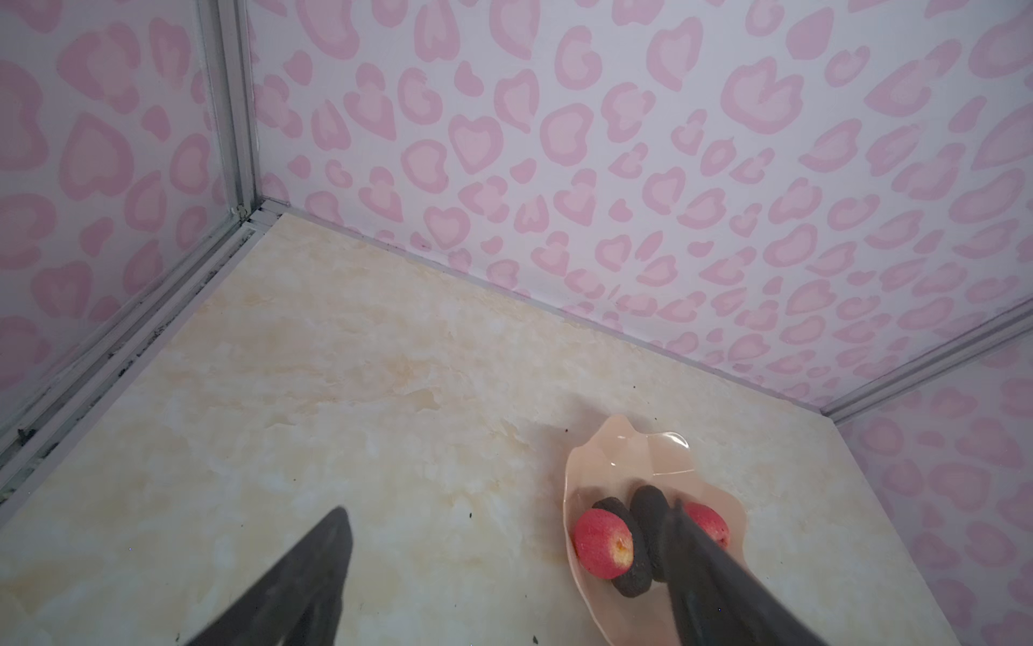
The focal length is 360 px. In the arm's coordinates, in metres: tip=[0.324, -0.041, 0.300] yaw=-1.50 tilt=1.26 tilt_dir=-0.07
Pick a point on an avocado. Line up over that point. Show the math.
Avocado: pixel (632, 582)
Going straight down, the gripper lands at: (362, 643)
Gap right in the picture ≈ 0.238 m
Gap up in the picture ≈ 0.043 m
Picture right, in the arm's axes = (cos(yaw), sin(yaw)) = (cos(-1.50), sin(-1.50)) = (0.071, -0.997)
Picture up, in the arm's axes = (-sin(yaw), cos(yaw)) = (0.997, 0.071)
Move = gap right × picture right + gap up × picture up = 0.238 × (0.071, -0.997) + 0.043 × (0.997, 0.071) = (0.060, -0.234) m
Target = tip + move = (0.324, -0.041) + (0.060, -0.234) = (0.384, -0.275) m
Length of the move = √(0.060² + (-0.234)²) = 0.242 m
Lined up already (within 0.02 m)? 0.242 ≥ 0.02, so no
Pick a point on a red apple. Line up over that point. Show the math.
Red apple: pixel (604, 546)
Going straight down, the gripper lands at: (362, 643)
Gap right in the picture ≈ 0.184 m
Gap up in the picture ≈ 0.059 m
Picture right, in the arm's axes = (cos(yaw), sin(yaw)) = (cos(-1.50), sin(-1.50)) = (0.071, -0.997)
Picture up, in the arm's axes = (-sin(yaw), cos(yaw)) = (0.997, 0.071)
Move = gap right × picture right + gap up × picture up = 0.184 × (0.071, -0.997) + 0.059 × (0.997, 0.071) = (0.072, -0.179) m
Target = tip + move = (0.324, -0.041) + (0.072, -0.179) = (0.396, -0.220) m
Length of the move = √(0.072² + (-0.179)²) = 0.193 m
Lined up already (within 0.02 m)? 0.193 ≥ 0.02, so no
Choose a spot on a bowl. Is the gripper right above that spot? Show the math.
Bowl: pixel (625, 458)
Going straight down, the gripper lands at: (362, 643)
Gap right in the picture ≈ 0.277 m
Gap up in the picture ≈ 0.171 m
Picture right, in the arm's axes = (cos(yaw), sin(yaw)) = (cos(-1.50), sin(-1.50)) = (0.071, -0.997)
Picture up, in the arm's axes = (-sin(yaw), cos(yaw)) = (0.997, 0.071)
Move = gap right × picture right + gap up × picture up = 0.277 × (0.071, -0.997) + 0.171 × (0.997, 0.071) = (0.190, -0.264) m
Target = tip + move = (0.324, -0.041) + (0.190, -0.264) = (0.514, -0.305) m
Length of the move = √(0.190² + (-0.264)²) = 0.325 m
Lined up (within 0.02 m)? 0.325 ≥ 0.02, so no
